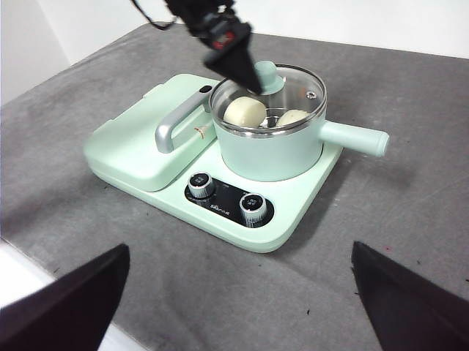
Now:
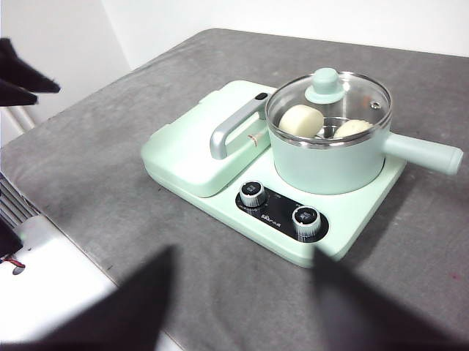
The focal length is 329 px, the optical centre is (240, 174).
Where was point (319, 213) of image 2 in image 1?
[265, 199]
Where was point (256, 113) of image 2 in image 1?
[201, 106]
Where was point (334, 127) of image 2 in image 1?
[276, 117]
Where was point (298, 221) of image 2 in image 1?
[246, 208]
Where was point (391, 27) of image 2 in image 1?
[327, 21]
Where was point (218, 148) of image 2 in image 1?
[164, 142]
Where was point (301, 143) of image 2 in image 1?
[245, 133]
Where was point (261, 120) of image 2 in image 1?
[206, 112]
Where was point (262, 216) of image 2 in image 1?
[211, 205]
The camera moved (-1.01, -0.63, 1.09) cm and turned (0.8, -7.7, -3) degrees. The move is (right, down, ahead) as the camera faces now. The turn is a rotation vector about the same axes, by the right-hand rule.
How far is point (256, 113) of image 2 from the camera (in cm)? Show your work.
Match in image 1: (201, 106)
Lens distortion: small
Corrected for the turn = (201, 106) rotated by (-0.8, 7.7, 3) degrees = (249, 110)
Disparity in x = 249 − 256 = -7 px, too small to triangulate
Estimated depth ≈ 50.4 cm
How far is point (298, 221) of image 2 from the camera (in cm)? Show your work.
Match in image 1: (246, 208)
Lens distortion: small
Corrected for the turn = (246, 208) rotated by (-0.8, 7.7, 3) degrees = (289, 215)
Disparity in x = 289 − 298 = -9 px, too small to triangulate
Estimated depth ≈ 38.7 cm
